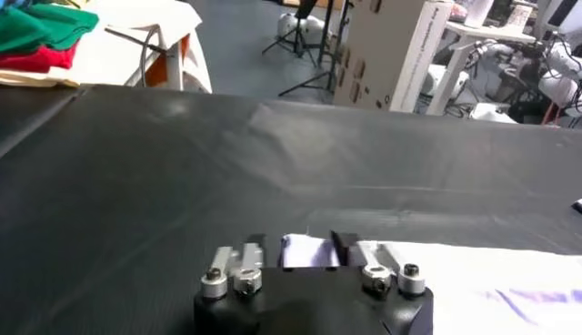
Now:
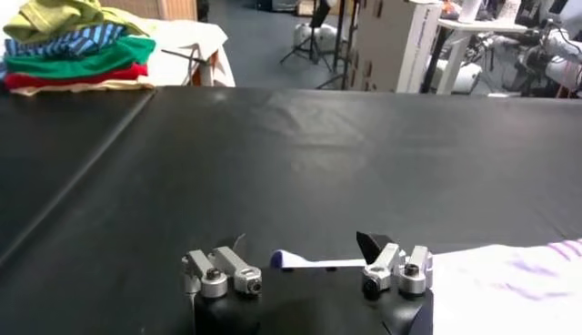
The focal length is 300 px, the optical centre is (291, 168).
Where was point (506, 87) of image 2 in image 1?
[489, 96]
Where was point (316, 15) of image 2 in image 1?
[302, 4]
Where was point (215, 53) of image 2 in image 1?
[186, 38]
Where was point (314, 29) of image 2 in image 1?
[300, 20]
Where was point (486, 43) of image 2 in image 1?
[480, 50]
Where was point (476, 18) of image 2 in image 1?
[483, 23]
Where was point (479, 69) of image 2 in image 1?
[467, 76]
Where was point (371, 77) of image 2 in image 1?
[363, 79]
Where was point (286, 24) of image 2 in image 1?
[271, 12]
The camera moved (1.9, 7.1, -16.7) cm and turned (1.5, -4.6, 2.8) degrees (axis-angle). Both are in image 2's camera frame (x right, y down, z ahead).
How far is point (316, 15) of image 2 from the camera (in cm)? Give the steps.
Same point in image 1: (302, 4)
Lens distortion: small
Corrected for the turn = (302, 4) rotated by (-1.5, 4.6, -2.8) degrees = (318, 12)
Shift in y = 12 − 15 = -3 px, too small to triangulate
Depth by eye ≈ 344.9 cm
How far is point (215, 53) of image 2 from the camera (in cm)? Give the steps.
Same point in image 1: (186, 38)
Lens distortion: small
Corrected for the turn = (186, 38) rotated by (-1.5, 4.6, -2.8) degrees = (208, 55)
Shift in x = 208 − 215 = -7 px, too small to triangulate
Depth by eye ≈ 107.3 cm
